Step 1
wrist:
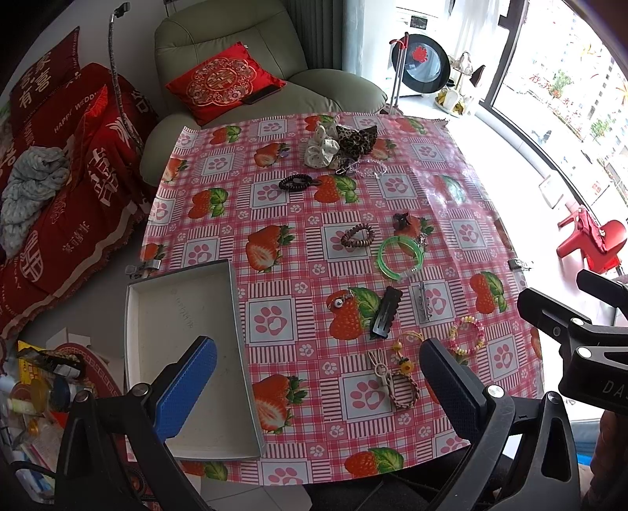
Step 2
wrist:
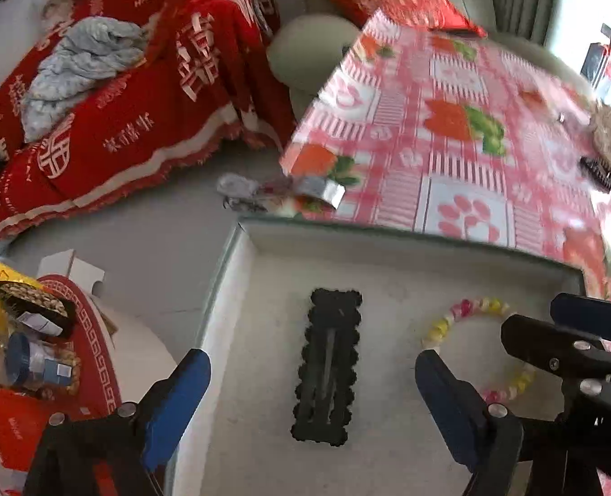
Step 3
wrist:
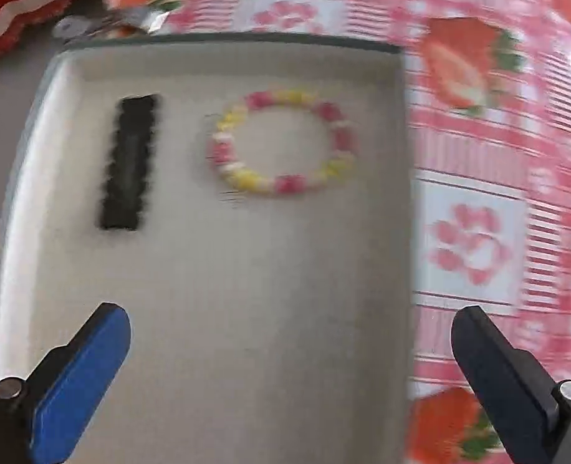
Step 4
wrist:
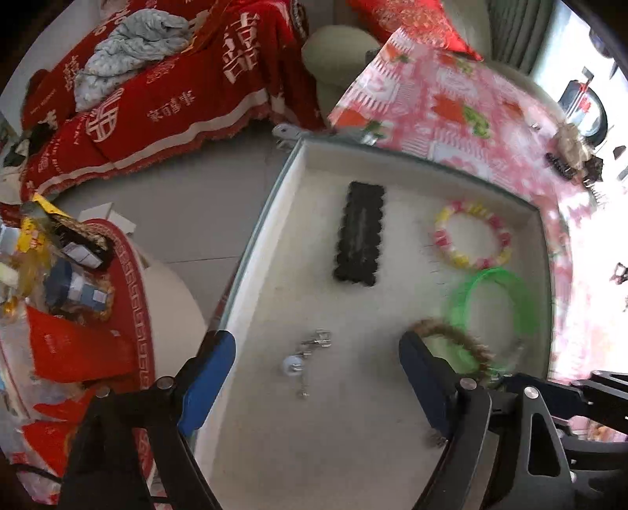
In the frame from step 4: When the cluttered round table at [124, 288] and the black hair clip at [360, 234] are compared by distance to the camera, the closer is the black hair clip.
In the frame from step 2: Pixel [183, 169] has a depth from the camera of 41 in.
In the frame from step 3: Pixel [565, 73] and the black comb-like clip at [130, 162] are 12 in apart.
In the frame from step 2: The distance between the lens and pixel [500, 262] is 5 in.
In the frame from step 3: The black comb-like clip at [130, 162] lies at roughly 8 in from the camera.
